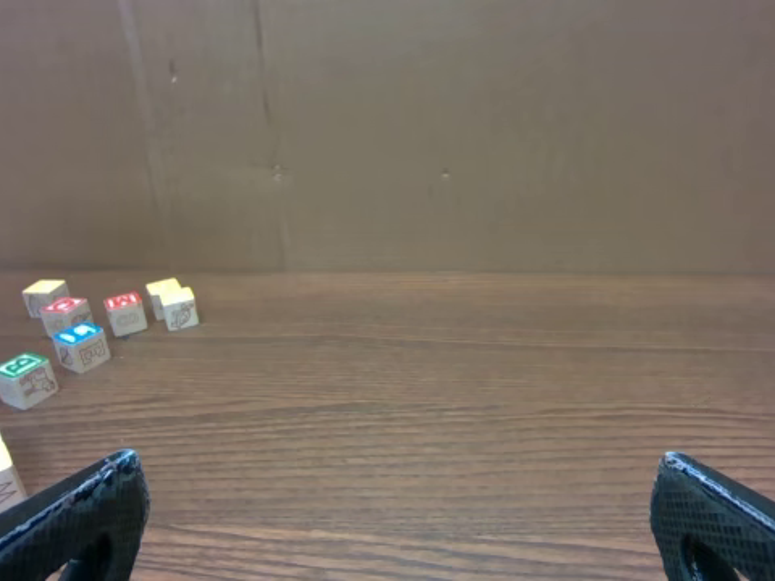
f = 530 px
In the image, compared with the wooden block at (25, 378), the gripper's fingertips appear lower.
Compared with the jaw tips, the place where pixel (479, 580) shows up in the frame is lower.
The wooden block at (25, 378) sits 42.0 cm from the gripper's fingertips.
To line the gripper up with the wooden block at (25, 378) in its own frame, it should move 28.8 cm left and 15.8 cm down.
